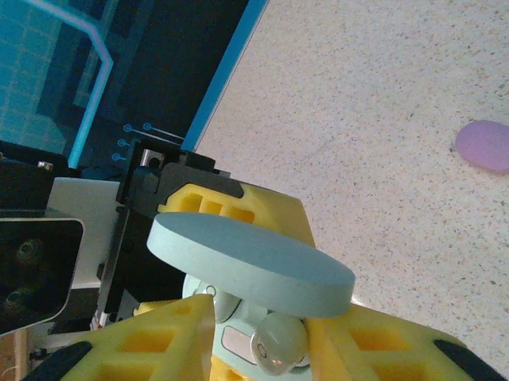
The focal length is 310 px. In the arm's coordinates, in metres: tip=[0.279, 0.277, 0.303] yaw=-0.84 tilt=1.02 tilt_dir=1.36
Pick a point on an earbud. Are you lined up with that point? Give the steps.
Earbud: at (280, 337)
Going straight down, the gripper lands at: (260, 309)
Error right in the image ≈ 0.012 m
Error up in the image ≈ -0.006 m
Image right, in the arm's axes = (cos(yaw), sin(yaw)) = (cos(-0.84), sin(-0.84)) = (0.667, -0.745)
Image up, in the arm's axes = (-sin(yaw), cos(yaw)) = (0.745, 0.667)
Move = error right × image right + error up × image up = 0.012 × (0.667, -0.745) + (-0.006) × (0.745, 0.667) = (0.004, -0.013) m
Target = tip + move = (0.279, 0.277) + (0.004, -0.013) = (0.283, 0.264) m
Distance to move = √(0.004² + (-0.013)²) = 0.014 m
Lined up (within 0.02 m)? 0.014 < 0.02, so yes
